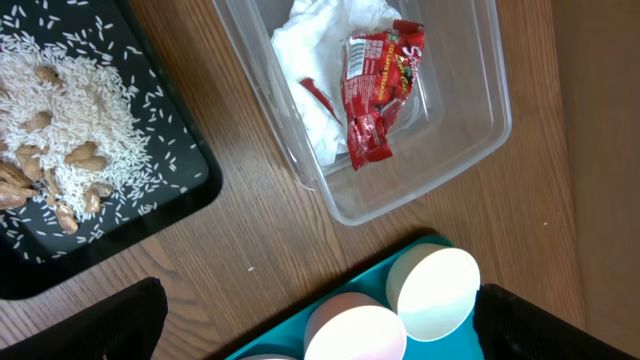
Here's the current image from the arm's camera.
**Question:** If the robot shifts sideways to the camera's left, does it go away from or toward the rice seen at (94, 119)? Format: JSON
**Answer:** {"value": "toward"}

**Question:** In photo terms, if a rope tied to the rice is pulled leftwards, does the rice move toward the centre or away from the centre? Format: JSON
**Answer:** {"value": "away from the centre"}

